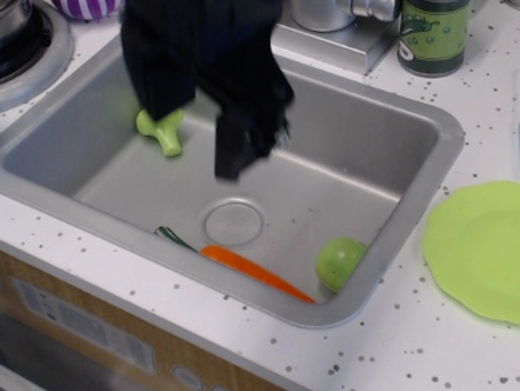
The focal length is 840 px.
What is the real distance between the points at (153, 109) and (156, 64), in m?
0.03
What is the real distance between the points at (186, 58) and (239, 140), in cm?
3.9
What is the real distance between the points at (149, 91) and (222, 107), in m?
0.06
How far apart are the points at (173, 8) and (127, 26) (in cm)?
4.7
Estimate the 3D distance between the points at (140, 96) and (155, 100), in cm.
0.7
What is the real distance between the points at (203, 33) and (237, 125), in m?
0.04
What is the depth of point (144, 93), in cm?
38.6
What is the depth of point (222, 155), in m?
0.36
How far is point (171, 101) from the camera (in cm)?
40.3
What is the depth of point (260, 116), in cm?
34.5
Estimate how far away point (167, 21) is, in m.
0.34
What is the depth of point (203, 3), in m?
0.31
